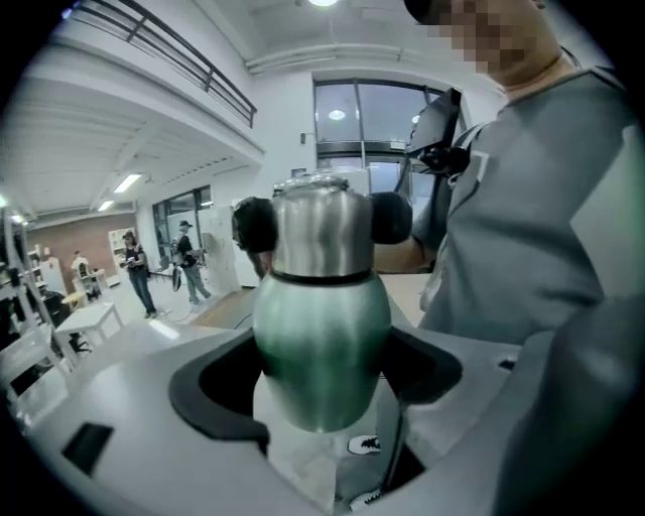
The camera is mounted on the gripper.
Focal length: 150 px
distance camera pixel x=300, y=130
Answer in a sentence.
I'd estimate 2.45 m.
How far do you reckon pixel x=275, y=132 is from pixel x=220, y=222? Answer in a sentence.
My estimate is 2.11 m.
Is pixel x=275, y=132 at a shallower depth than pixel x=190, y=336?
no
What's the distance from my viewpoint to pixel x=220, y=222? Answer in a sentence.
The depth is 2.65 m.
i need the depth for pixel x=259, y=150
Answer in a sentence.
I'd say 2.49 m.
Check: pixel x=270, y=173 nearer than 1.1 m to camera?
no
